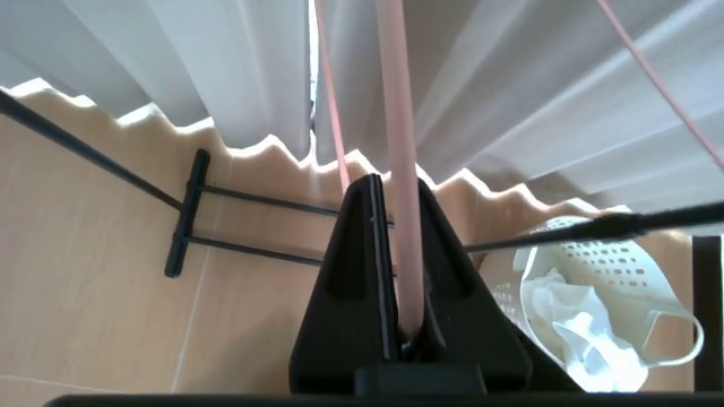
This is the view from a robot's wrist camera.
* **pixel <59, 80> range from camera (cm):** 110.0
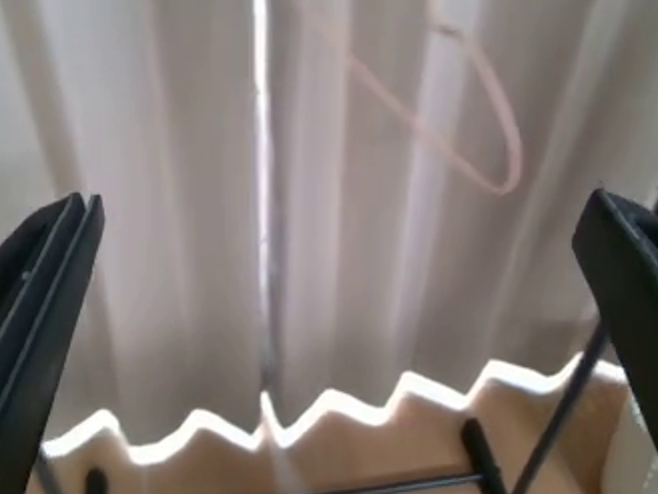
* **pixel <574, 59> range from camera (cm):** 86.1
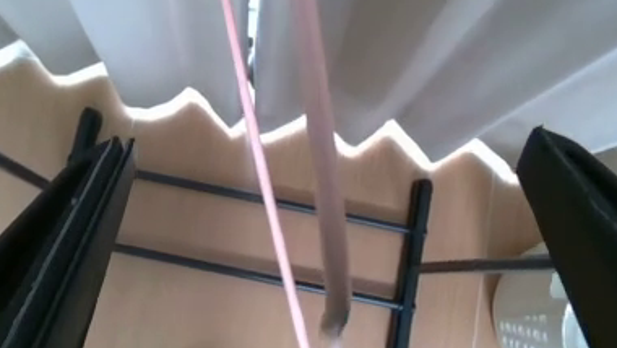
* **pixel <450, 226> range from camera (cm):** 124.0
